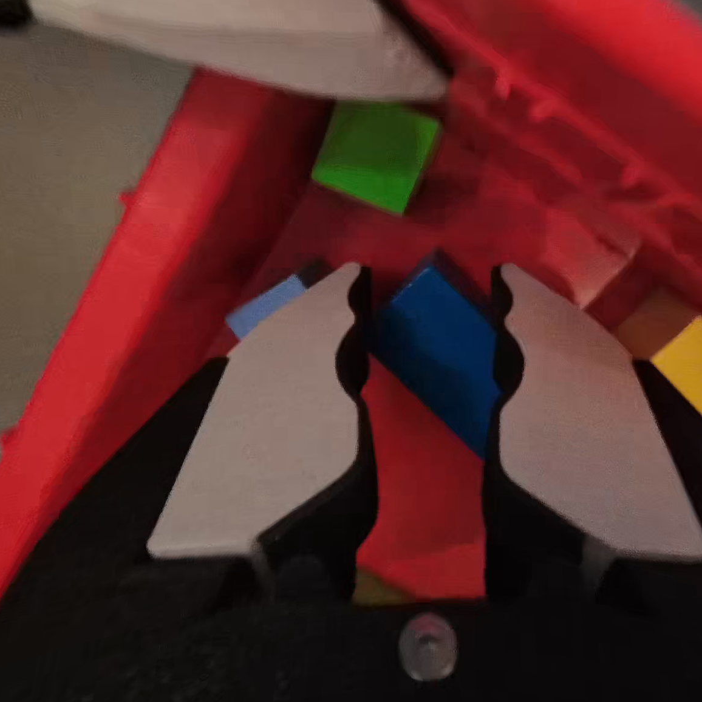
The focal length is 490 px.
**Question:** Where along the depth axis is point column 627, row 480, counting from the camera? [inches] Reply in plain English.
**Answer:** Around 2.6 in.

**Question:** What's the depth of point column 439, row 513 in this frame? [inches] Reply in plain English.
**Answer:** Point column 439, row 513 sits about 7.3 in away.

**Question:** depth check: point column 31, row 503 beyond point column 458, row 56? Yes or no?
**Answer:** Yes

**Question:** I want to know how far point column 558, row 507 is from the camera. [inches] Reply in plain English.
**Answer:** I'd estimate 2.5 in.

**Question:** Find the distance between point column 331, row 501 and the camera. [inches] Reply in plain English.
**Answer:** About 2.8 in from the camera.

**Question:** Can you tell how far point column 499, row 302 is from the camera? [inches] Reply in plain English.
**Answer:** It's about 4.5 in away.

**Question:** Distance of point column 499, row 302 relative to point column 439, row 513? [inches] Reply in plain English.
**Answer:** I get 4.0 in.

